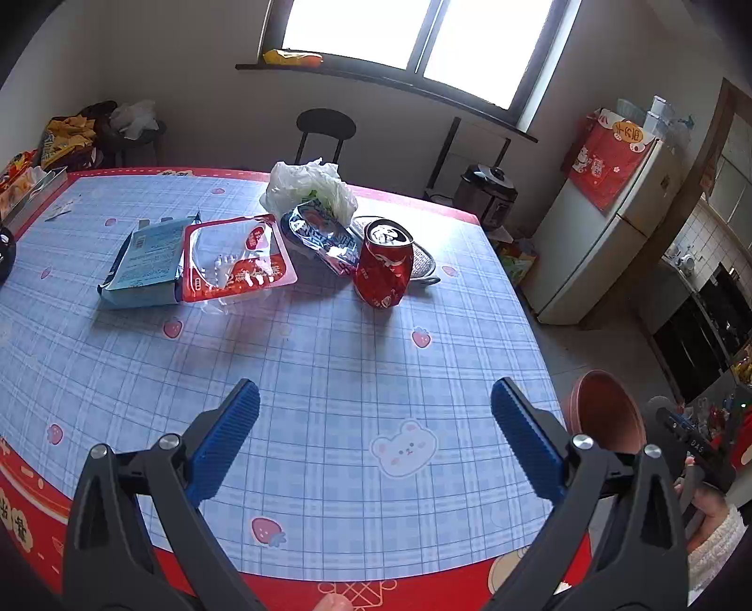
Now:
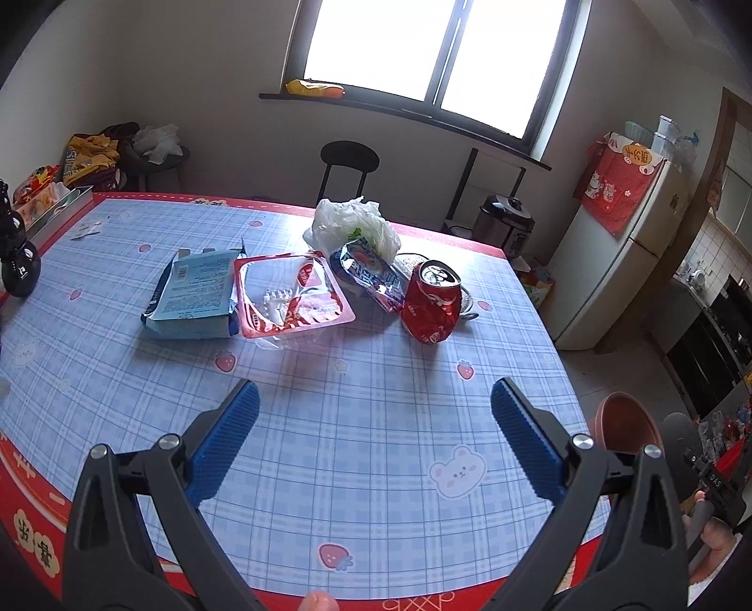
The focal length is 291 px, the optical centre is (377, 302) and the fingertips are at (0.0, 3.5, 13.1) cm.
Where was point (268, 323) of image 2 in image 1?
[210, 286]
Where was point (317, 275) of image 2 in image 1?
[264, 238]
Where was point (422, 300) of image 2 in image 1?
[373, 262]
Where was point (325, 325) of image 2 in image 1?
[267, 287]
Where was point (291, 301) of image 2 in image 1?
[235, 264]
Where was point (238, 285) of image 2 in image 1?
[187, 250]
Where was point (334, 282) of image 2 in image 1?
[281, 244]
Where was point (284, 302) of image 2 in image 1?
[232, 267]
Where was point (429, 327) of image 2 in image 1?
[380, 290]
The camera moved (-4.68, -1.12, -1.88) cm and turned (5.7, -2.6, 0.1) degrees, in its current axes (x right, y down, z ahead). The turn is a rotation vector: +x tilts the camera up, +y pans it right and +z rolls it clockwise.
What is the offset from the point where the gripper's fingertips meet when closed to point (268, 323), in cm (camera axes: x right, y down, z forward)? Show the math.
Match in image 1: (210, 286)
Lens distortion: too large to triangulate
Estimated depth ~ 29.2 cm
Right of the camera ~ -11.4 cm
Down from the camera ~ 2.2 cm
Offset = (right, down, depth) - fingertips = (-11.4, 2.2, 29.2) - (0.0, 3.5, 13.1) = (-11.4, -1.3, 16.1) cm
If I closed now, would that point be between the fingertips? no
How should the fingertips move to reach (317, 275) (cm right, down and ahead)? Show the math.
Match in image 1: (264, 238)
Lens distortion: too large to triangulate
Estimated depth ~ 36.6 cm
Right of the camera ~ -7.7 cm
Down from the camera ~ -3.4 cm
Offset = (right, down, depth) - fingertips = (-7.7, -3.4, 36.6) - (0.0, 3.5, 13.1) = (-7.7, -6.9, 23.5) cm
If I closed now, would that point be between the fingertips? no
